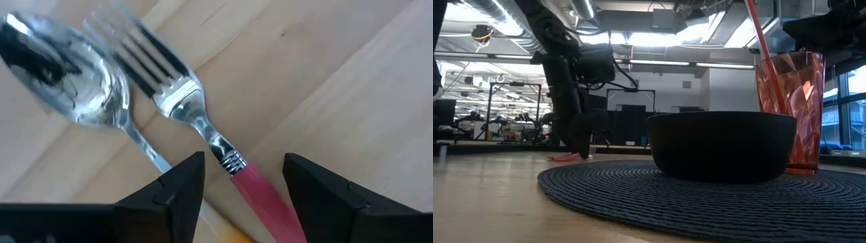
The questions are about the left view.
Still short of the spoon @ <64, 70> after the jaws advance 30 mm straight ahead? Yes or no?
no
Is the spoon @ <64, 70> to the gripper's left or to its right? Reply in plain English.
The spoon @ <64, 70> lies to the gripper's left.
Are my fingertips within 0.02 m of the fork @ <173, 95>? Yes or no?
no
